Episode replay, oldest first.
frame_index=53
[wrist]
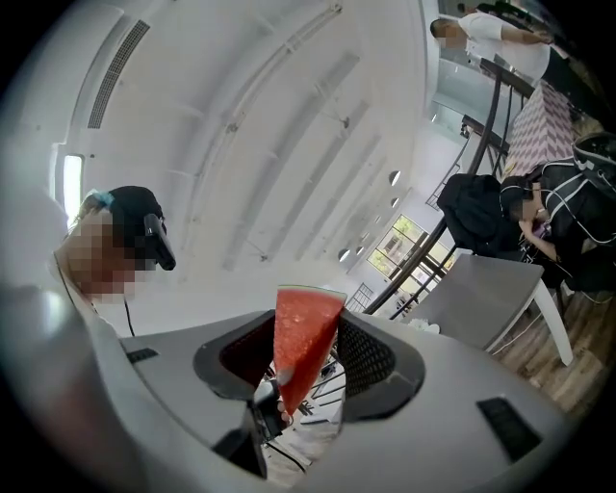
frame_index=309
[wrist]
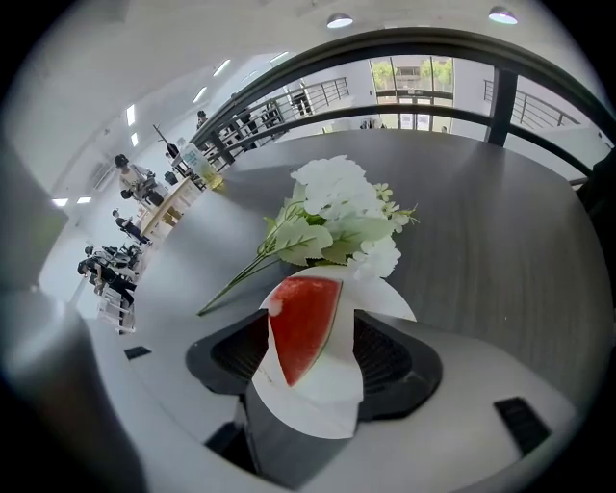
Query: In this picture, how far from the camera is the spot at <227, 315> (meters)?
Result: 0.16
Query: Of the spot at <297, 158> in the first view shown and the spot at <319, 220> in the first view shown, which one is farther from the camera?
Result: spot at <319, 220> in the first view shown
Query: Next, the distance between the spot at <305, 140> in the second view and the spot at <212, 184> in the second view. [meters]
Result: 0.36
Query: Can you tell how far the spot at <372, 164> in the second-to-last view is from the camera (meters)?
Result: 4.52
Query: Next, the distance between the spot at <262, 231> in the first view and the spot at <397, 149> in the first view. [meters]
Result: 5.18
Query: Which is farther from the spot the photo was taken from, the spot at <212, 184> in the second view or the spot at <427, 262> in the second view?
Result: spot at <212, 184> in the second view
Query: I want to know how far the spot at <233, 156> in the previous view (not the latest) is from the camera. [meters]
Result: 1.83
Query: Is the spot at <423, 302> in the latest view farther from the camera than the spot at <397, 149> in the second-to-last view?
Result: No.
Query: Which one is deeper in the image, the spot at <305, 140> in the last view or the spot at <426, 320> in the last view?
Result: spot at <305, 140> in the last view
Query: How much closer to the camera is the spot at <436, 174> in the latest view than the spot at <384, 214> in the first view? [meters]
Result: 6.39
